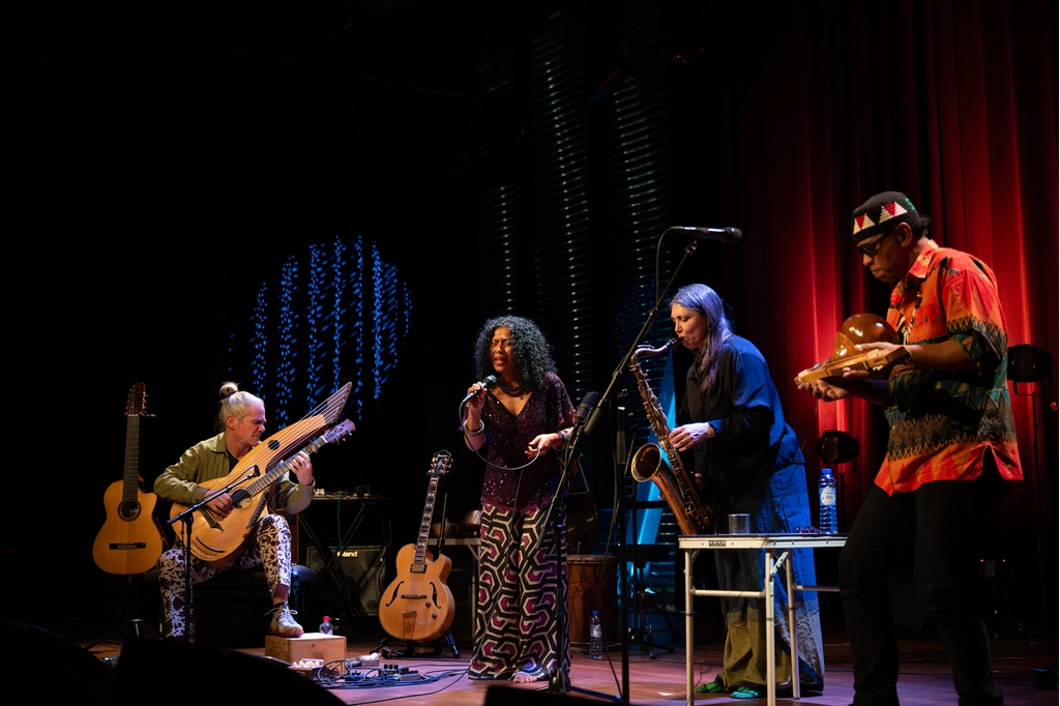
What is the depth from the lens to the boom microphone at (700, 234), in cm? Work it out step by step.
Opposite edges: (668, 231), (742, 233)
True size across the line of sight ≈ 26.0 cm
Size in the image = √((742 − 668)² + (233 − 231)²) = 74 px
Focal length ≈ 1040 px
Depth = focal length × true size ÷ size in the image = 1040 × 26.0 ÷ 74 = 365.4 cm
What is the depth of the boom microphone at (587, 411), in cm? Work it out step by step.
Opposite edges: (593, 391), (575, 430)
True size across the line of sight ≈ 16.4 cm
Size in the image = √((593 − 575)² + (430 − 391)²) = 43 px
Depth = focal length × true size ÷ size in the image = 1040 × 16.4 ÷ 43 = 396.7 cm
